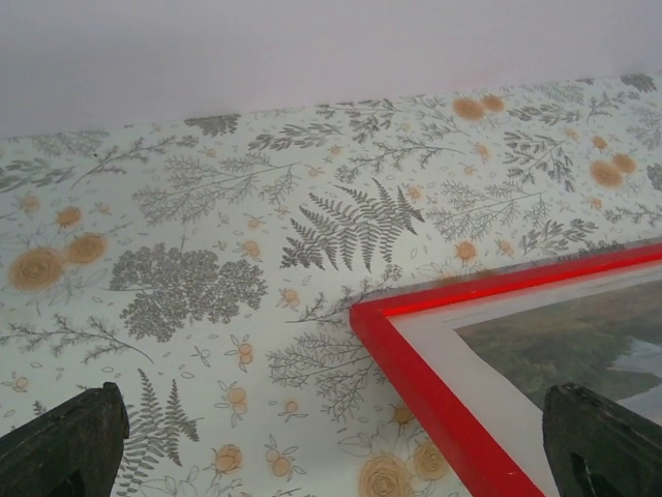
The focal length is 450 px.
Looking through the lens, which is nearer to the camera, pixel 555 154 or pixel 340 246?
pixel 340 246

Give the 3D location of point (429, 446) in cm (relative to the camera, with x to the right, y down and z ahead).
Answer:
(7.6, 15.3, 34.6)

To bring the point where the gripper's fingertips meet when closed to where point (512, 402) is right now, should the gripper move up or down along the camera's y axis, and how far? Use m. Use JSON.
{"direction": "down", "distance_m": 0.067}

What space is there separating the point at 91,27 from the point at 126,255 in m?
0.190

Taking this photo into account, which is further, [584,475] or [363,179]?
[363,179]

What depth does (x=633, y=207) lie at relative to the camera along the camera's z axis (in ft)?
1.701

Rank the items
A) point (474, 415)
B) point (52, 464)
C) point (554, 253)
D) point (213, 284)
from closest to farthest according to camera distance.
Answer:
point (52, 464) < point (474, 415) < point (213, 284) < point (554, 253)

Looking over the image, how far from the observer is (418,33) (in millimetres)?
474

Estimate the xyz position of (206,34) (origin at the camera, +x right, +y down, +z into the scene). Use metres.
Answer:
(-0.113, -0.193, 0.400)

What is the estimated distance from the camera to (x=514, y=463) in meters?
0.250

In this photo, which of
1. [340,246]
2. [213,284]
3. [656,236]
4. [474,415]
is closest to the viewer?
[474,415]

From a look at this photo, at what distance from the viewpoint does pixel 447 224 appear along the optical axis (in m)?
0.460

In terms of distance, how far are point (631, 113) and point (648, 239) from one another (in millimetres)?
216

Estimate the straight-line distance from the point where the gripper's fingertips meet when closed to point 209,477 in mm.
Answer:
263

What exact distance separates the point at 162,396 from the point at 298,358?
4.19 inches

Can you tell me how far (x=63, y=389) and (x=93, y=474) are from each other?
288mm

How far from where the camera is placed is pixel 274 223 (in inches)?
16.74

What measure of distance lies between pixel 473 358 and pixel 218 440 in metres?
0.195

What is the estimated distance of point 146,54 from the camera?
0.397 metres

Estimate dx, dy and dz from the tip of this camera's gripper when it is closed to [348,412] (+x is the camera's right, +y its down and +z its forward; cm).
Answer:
(1.3, 9.3, 25.4)

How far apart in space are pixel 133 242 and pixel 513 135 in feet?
1.461

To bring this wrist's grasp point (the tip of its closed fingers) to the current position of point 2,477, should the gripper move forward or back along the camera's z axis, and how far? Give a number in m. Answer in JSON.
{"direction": "back", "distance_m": 0.034}

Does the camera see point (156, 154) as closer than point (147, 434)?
No

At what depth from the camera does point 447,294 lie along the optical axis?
0.388 meters

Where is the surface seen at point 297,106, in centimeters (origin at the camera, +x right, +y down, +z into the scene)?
(-3.9, -16.2, 50.9)

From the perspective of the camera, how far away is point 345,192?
458mm

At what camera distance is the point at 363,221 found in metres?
0.444
